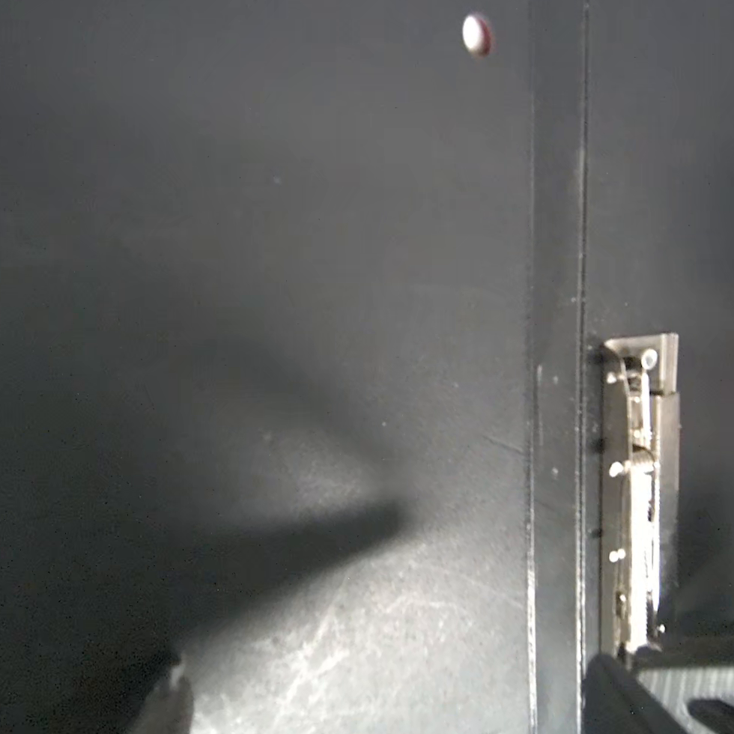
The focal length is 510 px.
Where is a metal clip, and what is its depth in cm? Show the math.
Position in the image: (641, 361)
Opposite edges: (637, 649), (642, 336)
Size in pixels = sqrt((642 - 637)^2 + (649 - 336)^2) = 313 px
Real size ≈ 8.4 cm
Distance from the camera = focal length * real size / size in pixels = 510 * 8.4 / 313 = 13.7 cm
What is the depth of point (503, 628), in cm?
12.6
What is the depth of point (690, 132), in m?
0.14
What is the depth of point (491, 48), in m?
0.11
